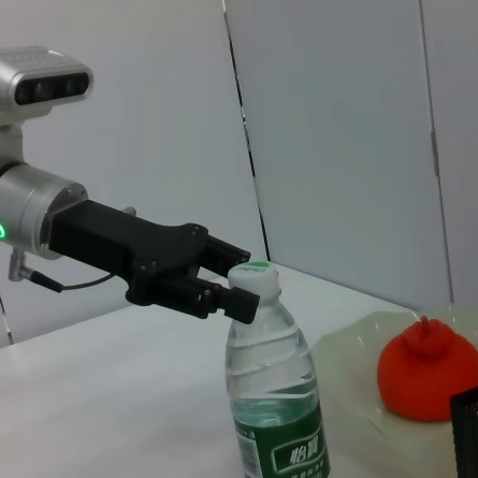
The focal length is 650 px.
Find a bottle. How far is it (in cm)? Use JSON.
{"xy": [269, 367], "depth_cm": 42.0}
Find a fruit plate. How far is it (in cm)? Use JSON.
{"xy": [393, 446], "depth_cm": 51.0}
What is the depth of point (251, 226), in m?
1.060
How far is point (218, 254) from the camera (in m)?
0.459
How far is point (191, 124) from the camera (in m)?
0.991
